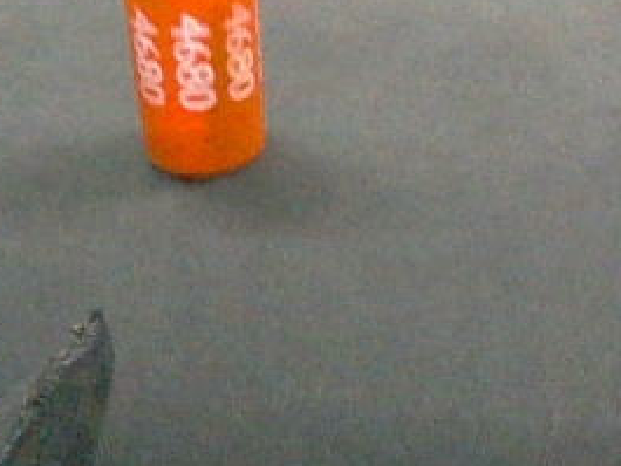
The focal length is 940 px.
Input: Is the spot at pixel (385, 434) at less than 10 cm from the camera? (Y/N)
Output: N
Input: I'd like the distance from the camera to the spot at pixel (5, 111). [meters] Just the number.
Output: 0.396
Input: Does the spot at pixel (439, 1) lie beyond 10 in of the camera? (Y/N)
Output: Y
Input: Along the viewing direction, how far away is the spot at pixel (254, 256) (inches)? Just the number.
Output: 12.3
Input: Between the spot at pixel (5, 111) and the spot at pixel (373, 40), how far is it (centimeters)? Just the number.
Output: 17.2
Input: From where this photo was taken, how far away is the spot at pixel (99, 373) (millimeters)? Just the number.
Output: 102
